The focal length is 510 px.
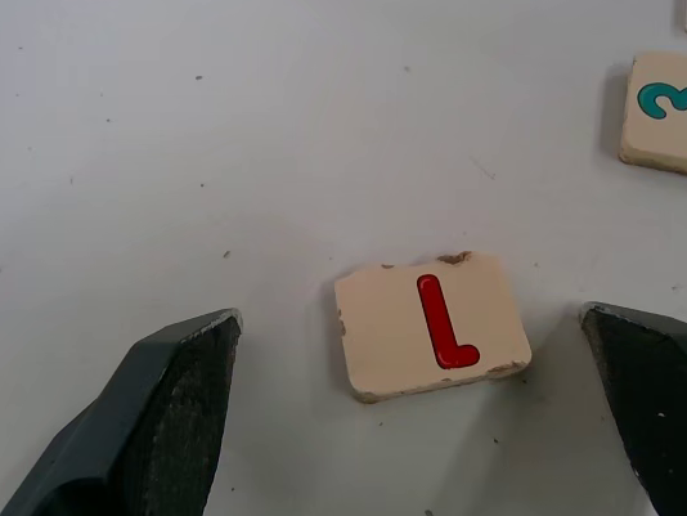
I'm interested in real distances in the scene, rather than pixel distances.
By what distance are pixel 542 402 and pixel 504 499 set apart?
19 millimetres

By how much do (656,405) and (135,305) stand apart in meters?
0.099

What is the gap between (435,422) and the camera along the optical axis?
0.092 metres

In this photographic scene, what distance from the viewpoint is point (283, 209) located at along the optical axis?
0.119 metres

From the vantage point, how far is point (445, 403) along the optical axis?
9.4cm

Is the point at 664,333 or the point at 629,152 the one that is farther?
the point at 629,152

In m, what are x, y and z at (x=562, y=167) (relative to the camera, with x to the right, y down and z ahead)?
(0.052, -0.021, 0.118)

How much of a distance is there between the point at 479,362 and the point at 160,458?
5.8 cm

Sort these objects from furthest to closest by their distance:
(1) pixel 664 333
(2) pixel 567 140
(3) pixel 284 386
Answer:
1. (2) pixel 567 140
2. (3) pixel 284 386
3. (1) pixel 664 333

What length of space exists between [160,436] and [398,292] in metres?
0.054

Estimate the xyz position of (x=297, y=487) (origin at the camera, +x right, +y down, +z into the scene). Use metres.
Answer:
(-0.008, 0.040, 0.088)

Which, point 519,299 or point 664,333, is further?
point 519,299

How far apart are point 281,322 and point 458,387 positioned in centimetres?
3.8

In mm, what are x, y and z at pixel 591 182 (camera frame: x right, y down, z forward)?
(58, -18, 116)

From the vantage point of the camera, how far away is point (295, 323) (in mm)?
104

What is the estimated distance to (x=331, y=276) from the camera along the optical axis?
109mm

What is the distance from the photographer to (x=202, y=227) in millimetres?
118

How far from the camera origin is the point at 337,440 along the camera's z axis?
0.092m

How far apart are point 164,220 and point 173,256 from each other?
0.034 ft

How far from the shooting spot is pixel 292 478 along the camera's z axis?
0.293 feet

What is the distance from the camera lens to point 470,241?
0.364ft

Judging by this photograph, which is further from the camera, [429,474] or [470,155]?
[470,155]

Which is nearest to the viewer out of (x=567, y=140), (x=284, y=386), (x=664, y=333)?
(x=664, y=333)
